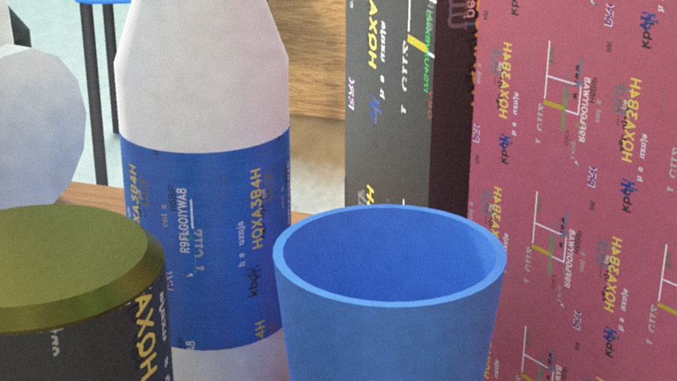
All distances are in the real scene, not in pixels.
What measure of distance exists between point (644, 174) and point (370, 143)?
0.165m

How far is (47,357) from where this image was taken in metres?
0.234

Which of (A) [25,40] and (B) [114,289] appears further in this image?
(A) [25,40]

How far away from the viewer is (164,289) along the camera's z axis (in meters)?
0.262

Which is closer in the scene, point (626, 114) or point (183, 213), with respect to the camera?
point (626, 114)

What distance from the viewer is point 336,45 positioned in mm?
2790

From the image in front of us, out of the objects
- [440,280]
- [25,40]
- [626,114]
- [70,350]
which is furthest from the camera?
[25,40]

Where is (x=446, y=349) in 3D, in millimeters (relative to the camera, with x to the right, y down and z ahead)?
(30, 44, 290)

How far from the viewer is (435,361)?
11.45 inches

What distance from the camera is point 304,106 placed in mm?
2887

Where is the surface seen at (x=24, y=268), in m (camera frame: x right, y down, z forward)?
(-0.075, 0.019, 0.249)

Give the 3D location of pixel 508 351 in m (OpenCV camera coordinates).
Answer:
(0.061, 0.058, 0.373)

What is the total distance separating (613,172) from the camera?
316mm

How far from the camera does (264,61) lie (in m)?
0.343

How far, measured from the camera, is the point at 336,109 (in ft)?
9.380

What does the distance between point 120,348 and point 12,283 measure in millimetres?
29

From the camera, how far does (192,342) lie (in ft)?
1.212

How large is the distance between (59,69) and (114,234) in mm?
155

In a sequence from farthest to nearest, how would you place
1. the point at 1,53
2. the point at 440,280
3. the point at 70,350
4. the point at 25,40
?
the point at 25,40
the point at 1,53
the point at 440,280
the point at 70,350

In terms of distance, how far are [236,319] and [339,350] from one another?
86mm

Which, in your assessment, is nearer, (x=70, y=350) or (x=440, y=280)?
(x=70, y=350)

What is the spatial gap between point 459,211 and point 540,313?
0.064 m

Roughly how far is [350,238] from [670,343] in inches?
4.12
